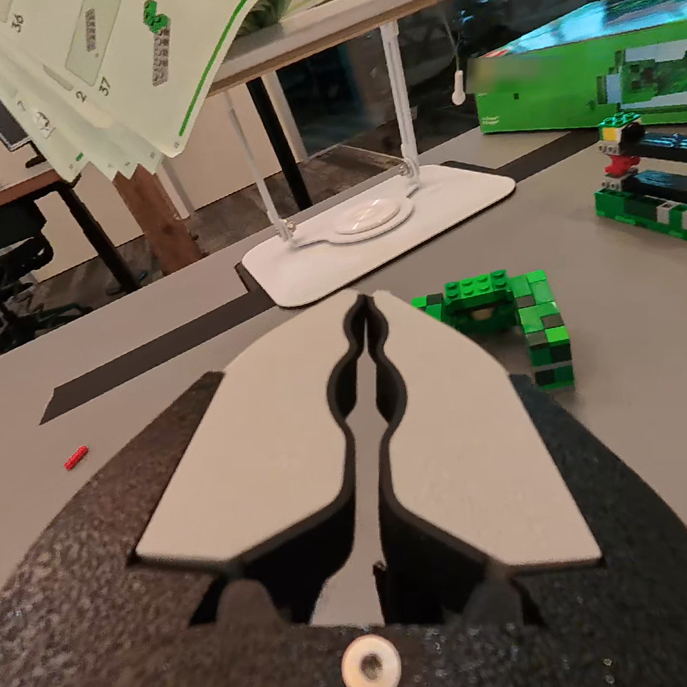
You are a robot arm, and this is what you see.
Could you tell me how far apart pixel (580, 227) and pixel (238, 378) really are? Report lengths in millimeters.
294 millimeters
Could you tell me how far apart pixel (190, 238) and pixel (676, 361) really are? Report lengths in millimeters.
2460 millimeters
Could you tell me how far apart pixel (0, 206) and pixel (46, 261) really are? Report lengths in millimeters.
879 millimeters
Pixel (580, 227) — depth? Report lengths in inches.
12.3 inches
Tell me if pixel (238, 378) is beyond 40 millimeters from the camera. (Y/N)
Y
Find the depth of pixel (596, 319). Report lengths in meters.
0.240 meters
